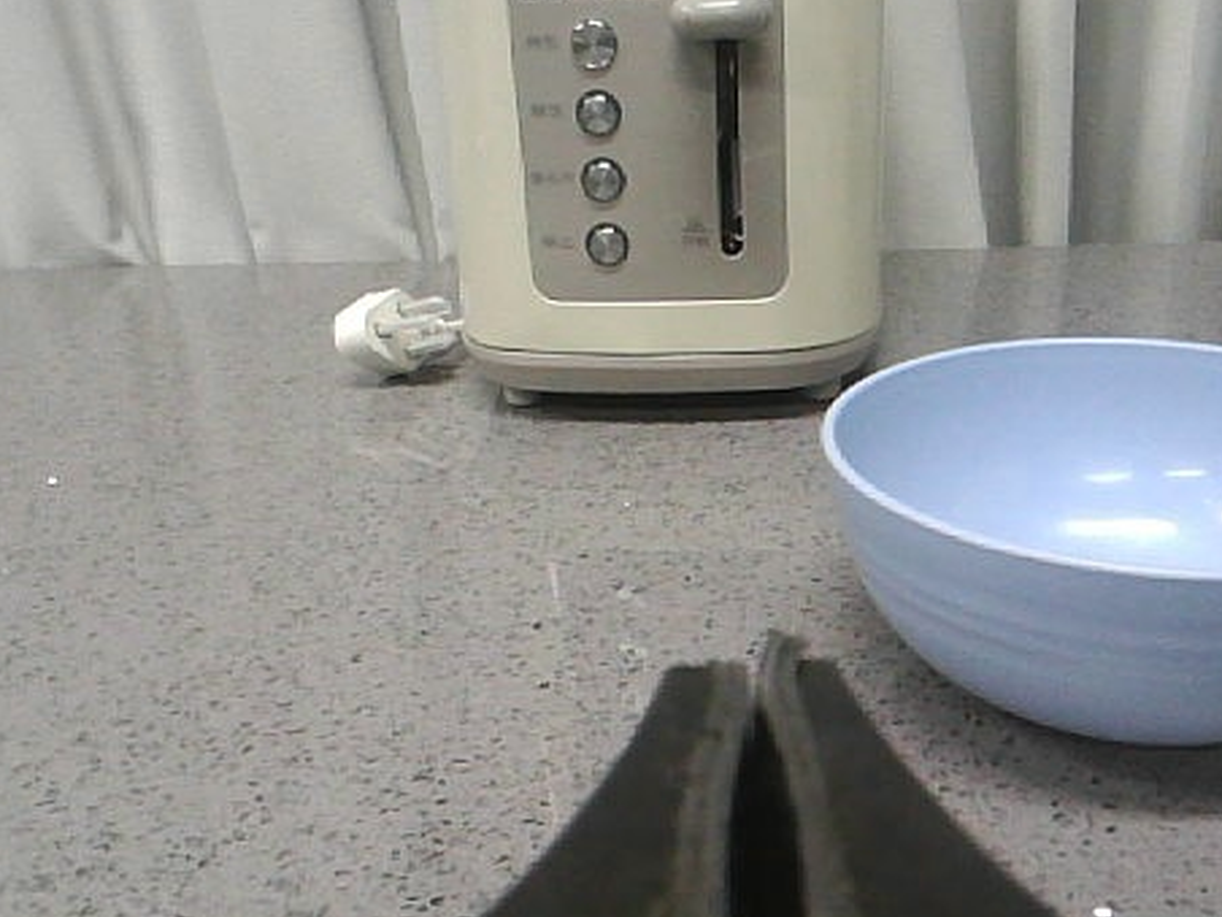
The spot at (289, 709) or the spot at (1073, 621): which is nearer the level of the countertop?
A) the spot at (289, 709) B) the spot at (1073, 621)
A)
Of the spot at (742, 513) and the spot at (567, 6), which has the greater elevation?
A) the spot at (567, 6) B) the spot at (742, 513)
A)
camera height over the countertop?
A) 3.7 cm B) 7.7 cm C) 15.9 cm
C)
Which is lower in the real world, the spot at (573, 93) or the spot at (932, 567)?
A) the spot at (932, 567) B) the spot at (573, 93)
A)
